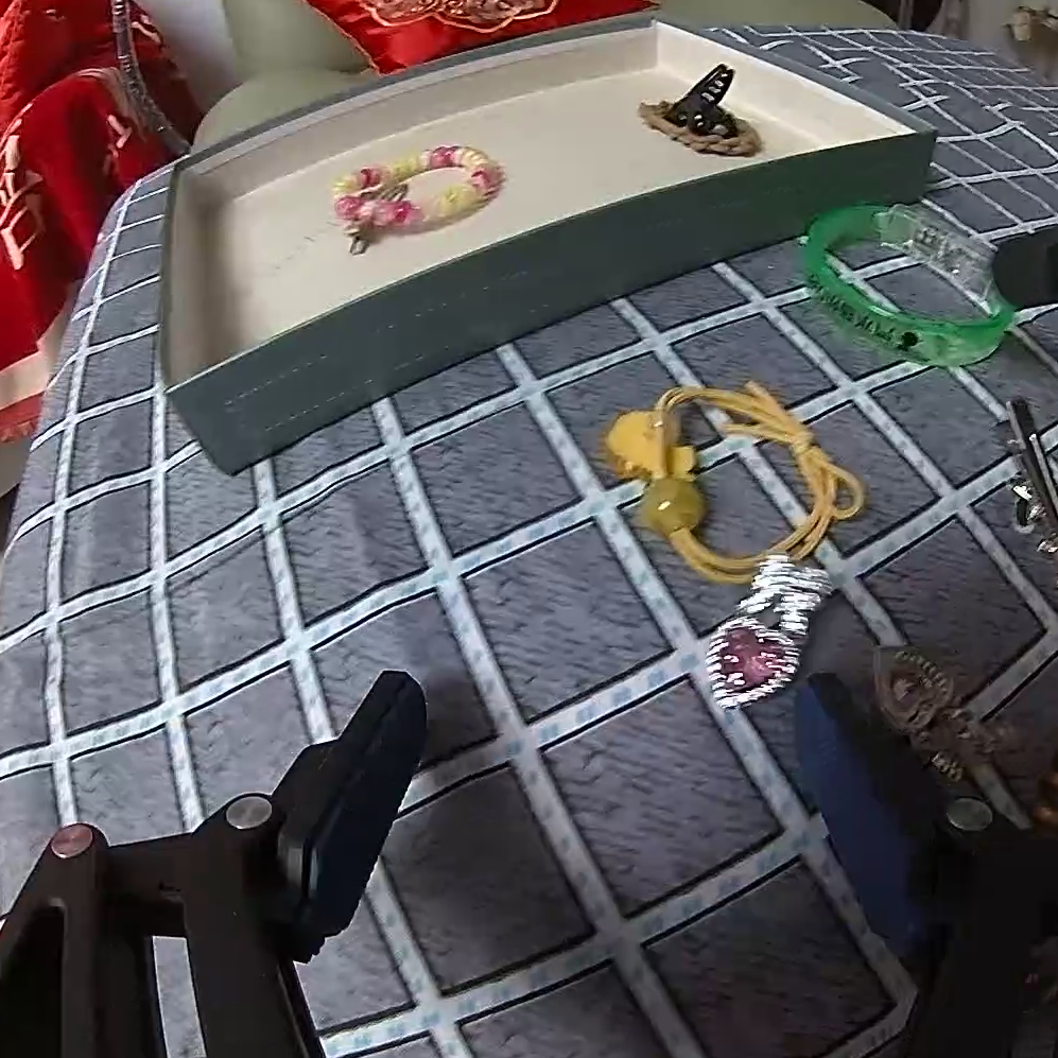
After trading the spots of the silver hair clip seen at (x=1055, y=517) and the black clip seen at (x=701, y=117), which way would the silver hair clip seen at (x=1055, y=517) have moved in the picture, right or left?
Left.
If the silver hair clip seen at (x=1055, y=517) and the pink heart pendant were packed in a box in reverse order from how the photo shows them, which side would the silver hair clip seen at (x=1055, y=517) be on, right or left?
Left.
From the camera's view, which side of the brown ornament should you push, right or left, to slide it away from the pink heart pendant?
Left.
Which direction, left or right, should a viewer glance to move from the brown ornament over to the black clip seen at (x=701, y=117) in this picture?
Left.
